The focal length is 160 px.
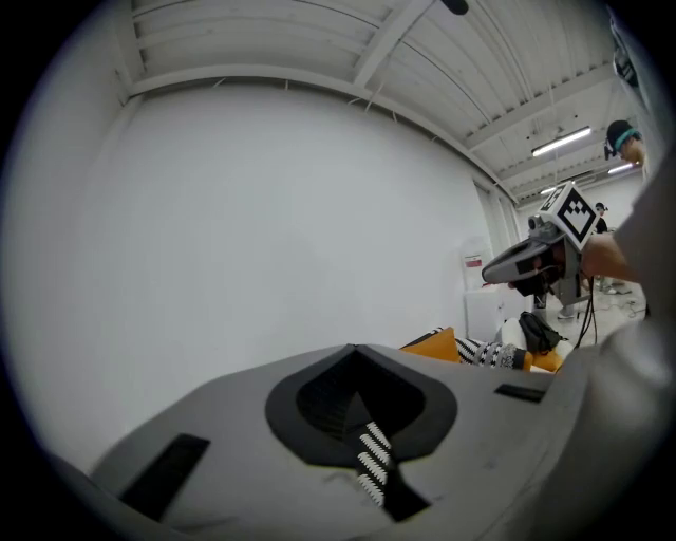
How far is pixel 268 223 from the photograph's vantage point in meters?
0.708

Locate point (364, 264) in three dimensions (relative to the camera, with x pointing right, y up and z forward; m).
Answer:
(0.115, 0.015, 0.899)

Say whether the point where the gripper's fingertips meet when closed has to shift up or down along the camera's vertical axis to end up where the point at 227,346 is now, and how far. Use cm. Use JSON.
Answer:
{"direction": "down", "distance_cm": 29.3}

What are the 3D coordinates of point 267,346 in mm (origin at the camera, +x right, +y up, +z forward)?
(-350, -359, 638)

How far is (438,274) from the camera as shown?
1.172 m

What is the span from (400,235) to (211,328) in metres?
1.182

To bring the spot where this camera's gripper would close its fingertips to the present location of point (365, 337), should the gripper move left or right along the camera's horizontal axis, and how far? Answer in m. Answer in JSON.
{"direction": "right", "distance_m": 0.112}

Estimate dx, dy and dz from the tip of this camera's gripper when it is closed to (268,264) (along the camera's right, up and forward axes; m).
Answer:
(-0.357, 0.065, 0.578)

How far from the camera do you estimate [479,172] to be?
2017 mm

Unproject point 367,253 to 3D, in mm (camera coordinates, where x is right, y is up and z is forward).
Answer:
(129, 83, 915)

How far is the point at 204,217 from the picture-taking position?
578mm

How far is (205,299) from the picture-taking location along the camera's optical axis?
0.550 m

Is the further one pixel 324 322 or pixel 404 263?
pixel 404 263

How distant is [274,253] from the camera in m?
0.705

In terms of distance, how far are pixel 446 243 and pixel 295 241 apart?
1250 millimetres

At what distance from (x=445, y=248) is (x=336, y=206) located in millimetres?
1013

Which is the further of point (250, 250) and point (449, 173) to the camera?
point (449, 173)

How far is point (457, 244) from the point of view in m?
1.350

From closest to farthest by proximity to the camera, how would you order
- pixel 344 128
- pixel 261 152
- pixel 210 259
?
pixel 210 259 → pixel 261 152 → pixel 344 128

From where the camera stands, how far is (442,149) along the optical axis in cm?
154.6

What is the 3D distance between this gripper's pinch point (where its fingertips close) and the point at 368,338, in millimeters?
836

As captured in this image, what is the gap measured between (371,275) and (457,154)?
7.901 feet

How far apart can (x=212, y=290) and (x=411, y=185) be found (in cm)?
147.7

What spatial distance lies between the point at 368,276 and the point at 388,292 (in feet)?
0.564

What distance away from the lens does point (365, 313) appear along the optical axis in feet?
2.850

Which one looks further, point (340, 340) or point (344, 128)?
point (344, 128)

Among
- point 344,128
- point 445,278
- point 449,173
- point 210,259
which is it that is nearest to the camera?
point 210,259
